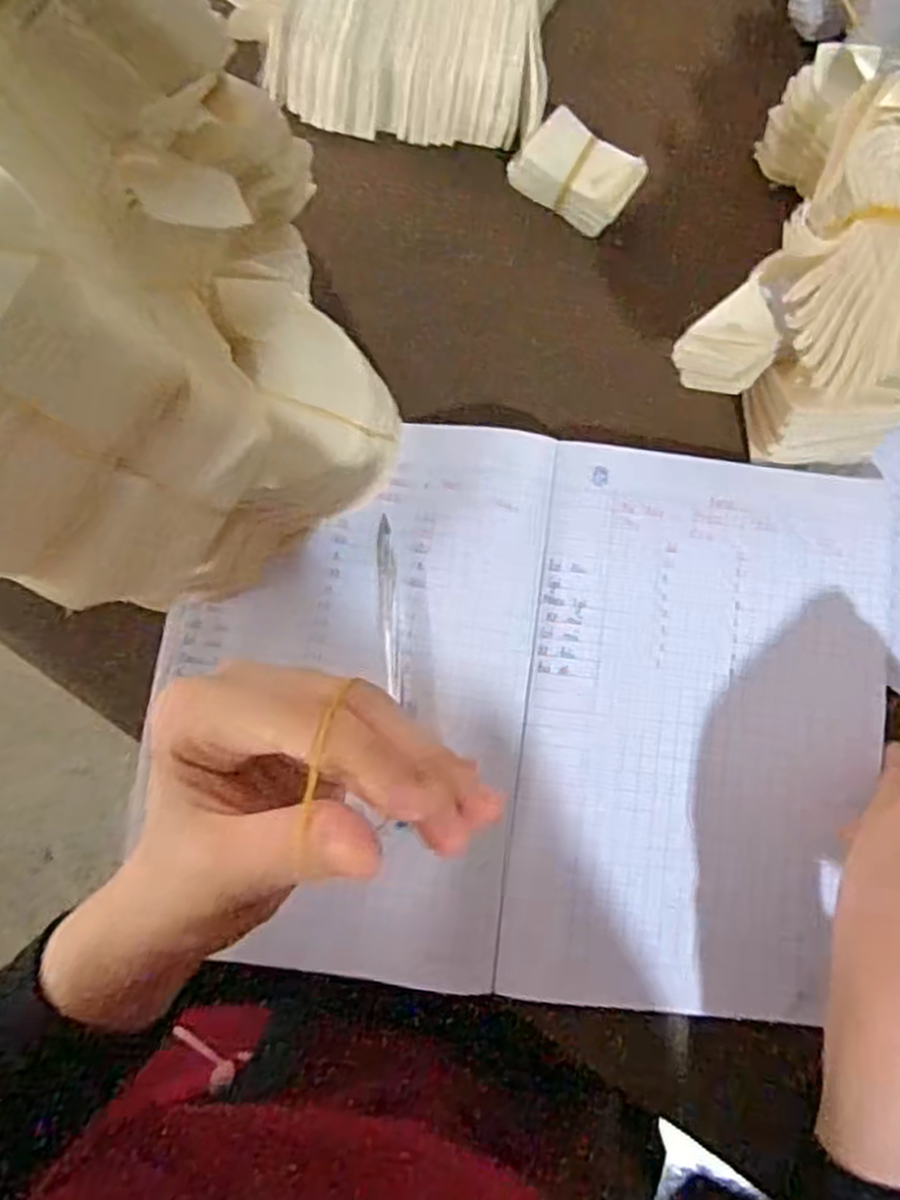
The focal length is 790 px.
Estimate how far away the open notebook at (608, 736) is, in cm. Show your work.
Opposite edges: (161, 671), (884, 671)
Actual span ≈ 33.8 cm
Span in pixels = 884 − 161 = 723 px
Depth = focal length × actual span / span in pixels = 790 × 33.8 / 723 = 36.9 cm
